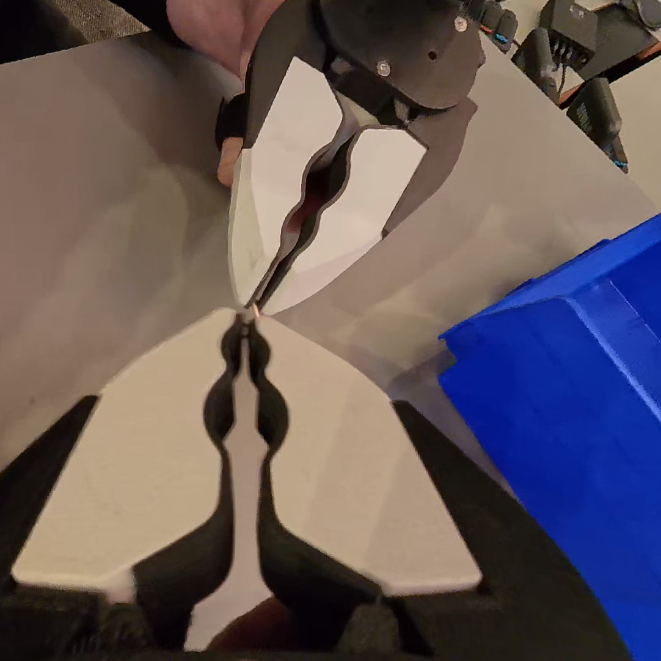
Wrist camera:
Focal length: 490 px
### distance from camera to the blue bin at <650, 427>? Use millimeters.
It's roughly 206 mm from the lens.

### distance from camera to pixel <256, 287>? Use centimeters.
That's 17.8 cm.

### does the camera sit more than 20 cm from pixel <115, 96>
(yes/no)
yes

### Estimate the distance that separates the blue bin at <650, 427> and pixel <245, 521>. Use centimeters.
Best guess: 16.5 cm.

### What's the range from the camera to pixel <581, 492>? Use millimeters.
I'd estimate 248 mm.

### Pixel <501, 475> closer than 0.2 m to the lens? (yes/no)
no

